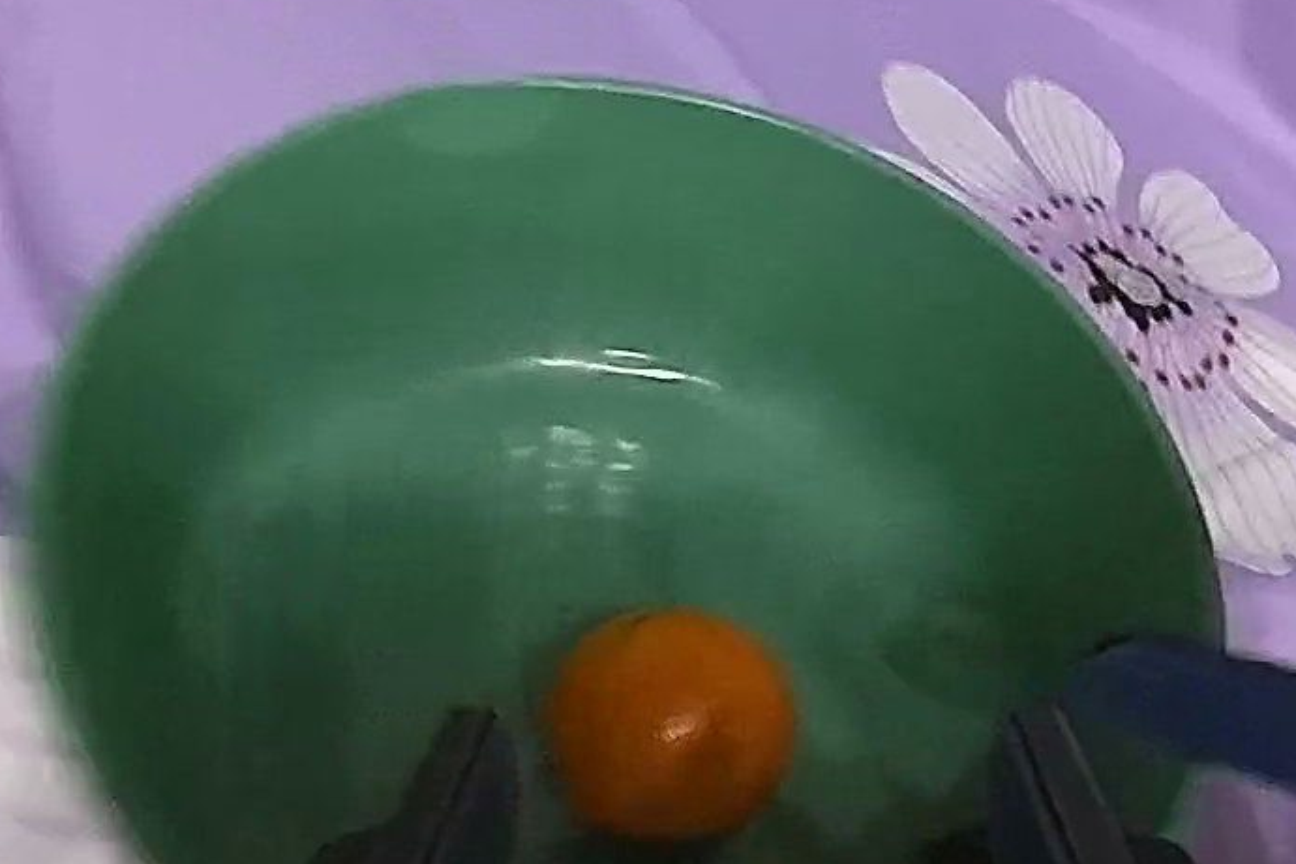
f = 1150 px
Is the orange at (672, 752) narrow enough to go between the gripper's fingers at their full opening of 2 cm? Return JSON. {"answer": false}
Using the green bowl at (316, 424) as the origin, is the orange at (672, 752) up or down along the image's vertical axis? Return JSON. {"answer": "down"}
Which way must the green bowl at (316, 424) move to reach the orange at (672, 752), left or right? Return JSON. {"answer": "right"}
